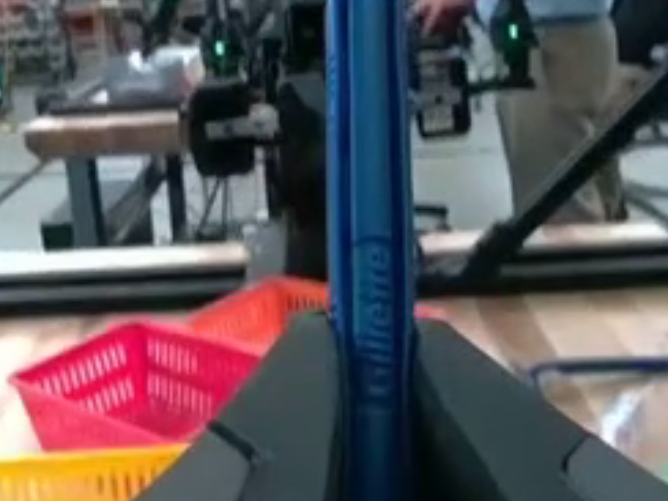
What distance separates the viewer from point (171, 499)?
6.4 cm

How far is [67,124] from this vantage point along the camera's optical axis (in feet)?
6.419

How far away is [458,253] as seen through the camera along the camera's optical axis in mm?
915

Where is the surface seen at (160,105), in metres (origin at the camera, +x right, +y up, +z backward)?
(-0.411, 0.342, -2.062)

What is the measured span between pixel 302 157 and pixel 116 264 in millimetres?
412

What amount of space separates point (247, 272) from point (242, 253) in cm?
10.3

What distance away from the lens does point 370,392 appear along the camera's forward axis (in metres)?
0.094

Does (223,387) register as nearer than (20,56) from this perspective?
Yes

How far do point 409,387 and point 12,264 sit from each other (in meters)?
0.970

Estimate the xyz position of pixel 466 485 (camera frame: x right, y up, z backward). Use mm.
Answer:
(11, -20, -78)

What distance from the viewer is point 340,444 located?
81mm

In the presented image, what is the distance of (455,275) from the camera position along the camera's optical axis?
2.853ft

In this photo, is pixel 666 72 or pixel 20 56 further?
pixel 20 56

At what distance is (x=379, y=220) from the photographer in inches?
4.06

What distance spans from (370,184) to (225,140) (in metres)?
0.501

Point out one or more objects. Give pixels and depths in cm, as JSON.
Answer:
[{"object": "blue razor", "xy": [365, 214], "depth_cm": 10.3}]

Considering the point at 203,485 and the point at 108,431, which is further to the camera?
the point at 108,431

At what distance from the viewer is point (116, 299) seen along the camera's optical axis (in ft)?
2.944
